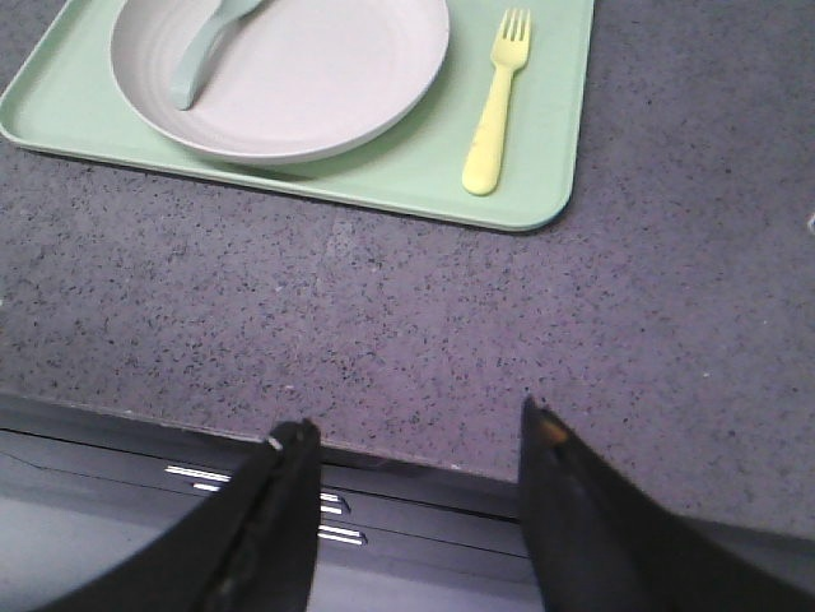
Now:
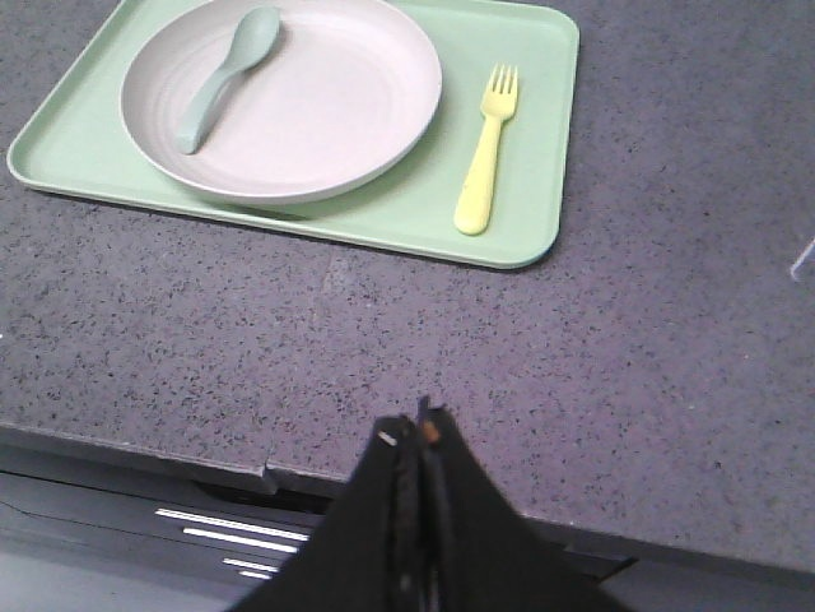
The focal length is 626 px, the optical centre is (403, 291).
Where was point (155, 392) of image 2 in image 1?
[157, 359]
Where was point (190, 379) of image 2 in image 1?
[192, 346]
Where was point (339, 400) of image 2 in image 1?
[344, 368]
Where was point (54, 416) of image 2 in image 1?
[55, 384]
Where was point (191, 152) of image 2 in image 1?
[186, 108]
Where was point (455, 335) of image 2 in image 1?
[463, 301]
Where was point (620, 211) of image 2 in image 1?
[637, 168]
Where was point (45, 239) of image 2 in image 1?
[38, 201]
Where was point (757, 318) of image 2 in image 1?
[777, 281]
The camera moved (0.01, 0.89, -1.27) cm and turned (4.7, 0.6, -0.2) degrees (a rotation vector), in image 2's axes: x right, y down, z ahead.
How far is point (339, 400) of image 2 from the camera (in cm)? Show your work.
In image 1: (344, 368)
Lens distortion: small
Without the rotation = (344, 368) rotated by (-4.7, -0.6, 0.2) degrees = (336, 421)
Disparity in y = 421 − 400 = 21 px
Pixels from centre = 421 − 291 = 130 px
Depth = (focal length × move down − pixels from centre × move ahead) ÷ disparity = (626 × 0.89 − 130 × (-1.27)) ÷ 21 = (557.14 − (-165.1)) ÷ 21 = 722.24 ÷ 21 = 34.4 cm
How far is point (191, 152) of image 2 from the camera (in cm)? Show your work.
In image 1: (186, 108)
Lens distortion: small
Without the rotation = (186, 108) rotated by (-4.7, -0.6, 0.2) degrees = (184, 161)
Disparity in y = 161 − 152 = 9 px, too small to triangulate
Depth by eye ≈ 43.5 cm
